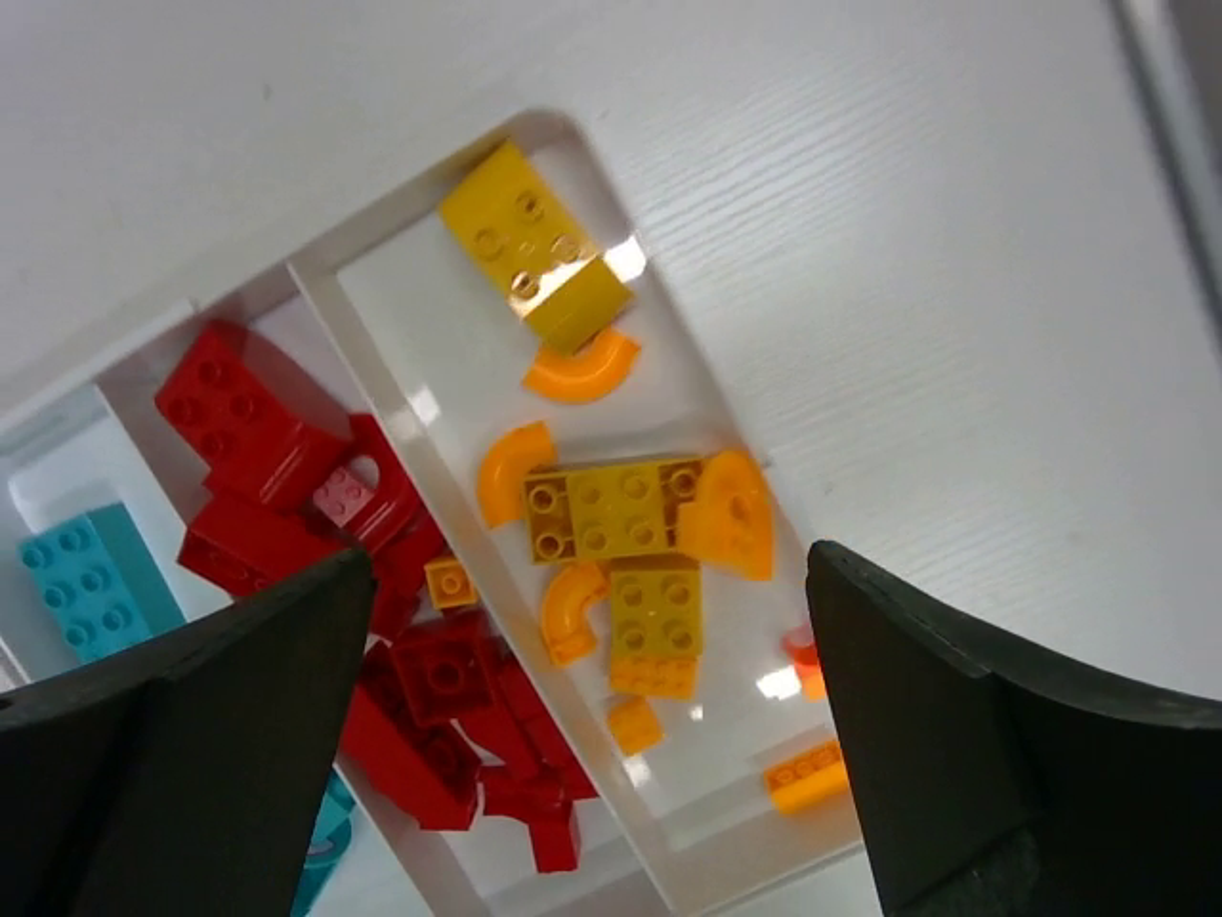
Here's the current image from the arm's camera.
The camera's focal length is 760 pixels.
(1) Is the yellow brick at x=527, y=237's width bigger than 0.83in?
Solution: Yes.
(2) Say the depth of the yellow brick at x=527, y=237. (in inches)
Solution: It's about 8.8in away.
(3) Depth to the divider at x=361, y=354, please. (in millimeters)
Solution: It's about 258mm away.
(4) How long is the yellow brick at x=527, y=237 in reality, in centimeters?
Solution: close to 6.3cm
